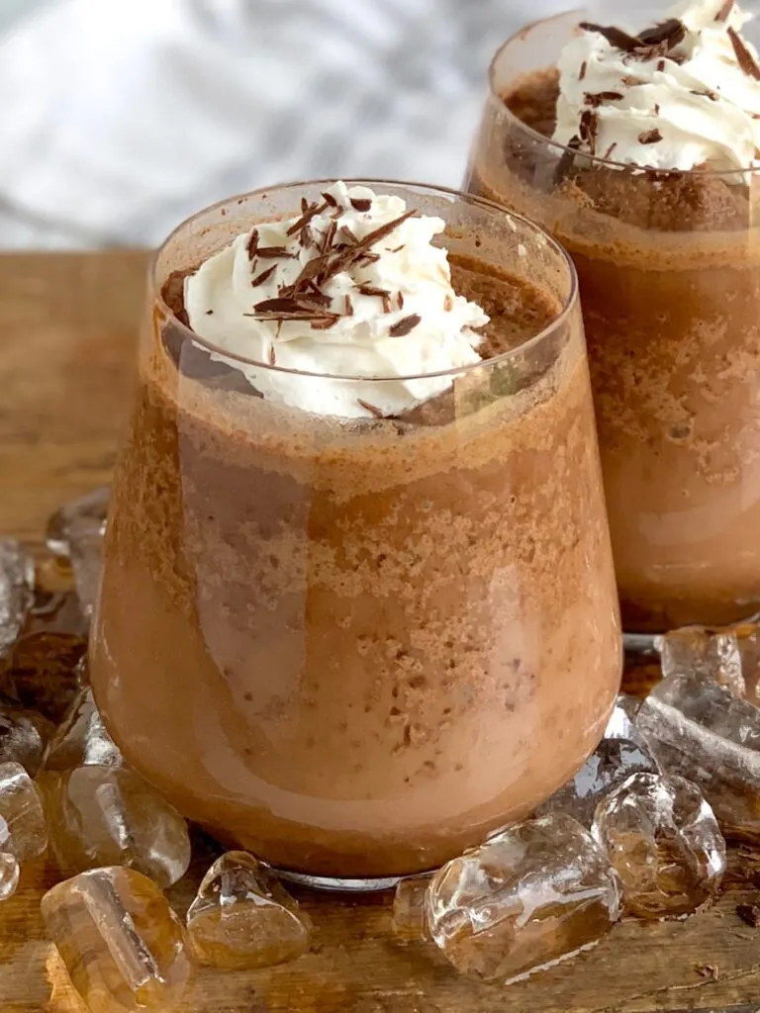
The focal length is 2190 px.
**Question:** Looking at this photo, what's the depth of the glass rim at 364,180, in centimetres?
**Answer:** 41.1 cm

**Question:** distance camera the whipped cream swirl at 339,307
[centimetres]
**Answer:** 36.5 cm

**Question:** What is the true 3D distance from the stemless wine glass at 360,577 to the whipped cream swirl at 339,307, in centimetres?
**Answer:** 4.5 cm

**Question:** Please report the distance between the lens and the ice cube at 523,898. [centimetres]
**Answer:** 39.7 cm

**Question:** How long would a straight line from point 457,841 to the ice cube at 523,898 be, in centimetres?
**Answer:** 1.6 cm

